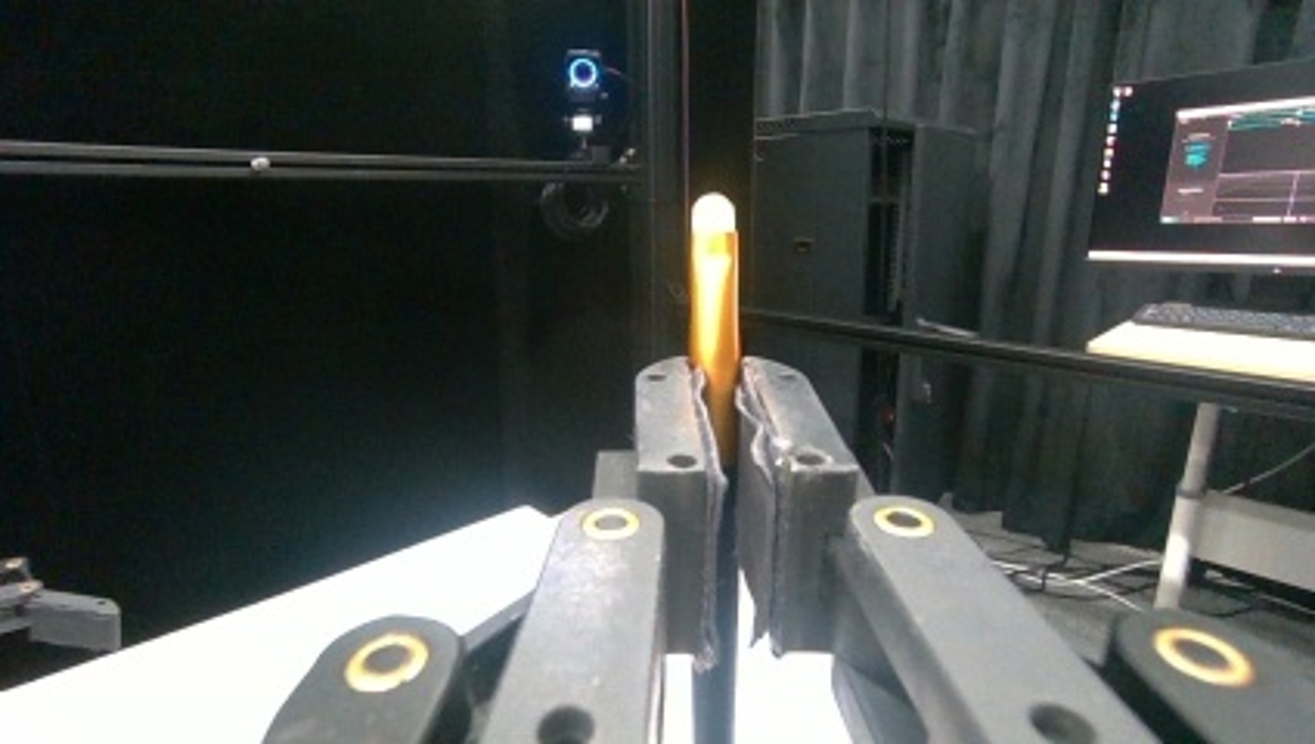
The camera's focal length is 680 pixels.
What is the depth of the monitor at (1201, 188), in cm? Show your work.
Actual size ≈ 35.4 cm
Edges: (1201, 75), (1201, 268)
Size in pixels = 268 - 75 = 193 px
Distance = focal length * actual size / size in pixels = 680 * 35.4 / 193 = 124.7 cm
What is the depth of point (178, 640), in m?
0.47
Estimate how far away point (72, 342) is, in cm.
96.4
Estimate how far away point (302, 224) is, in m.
1.12
